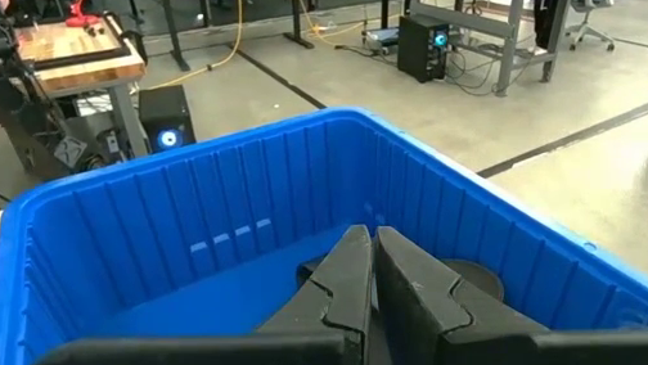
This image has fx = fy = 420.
Does pixel (81, 28) appear closer to the camera than pixel (194, 189) in this picture? Write 1 for yes and 0 for no.
0
Can you tell me whether pixel (306, 256) or pixel (13, 161) is closer to the camera?
pixel (306, 256)
Distance of pixel (194, 189) relative to pixel (13, 161)?
271.4 centimetres
